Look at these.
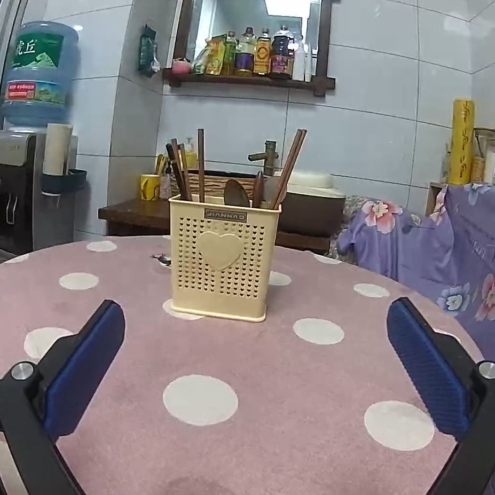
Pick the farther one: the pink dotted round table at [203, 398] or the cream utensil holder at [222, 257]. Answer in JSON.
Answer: {"value": "cream utensil holder"}
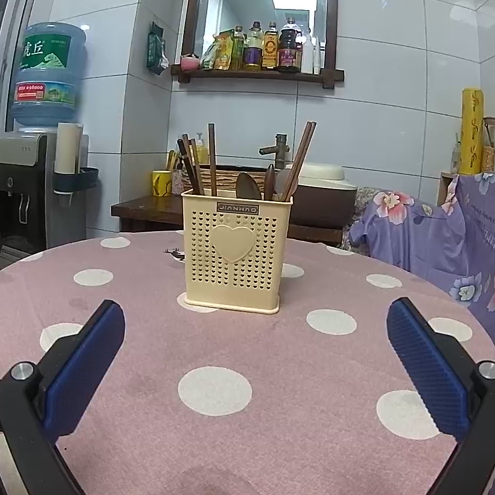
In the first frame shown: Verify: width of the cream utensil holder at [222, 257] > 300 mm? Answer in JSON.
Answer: {"value": false}
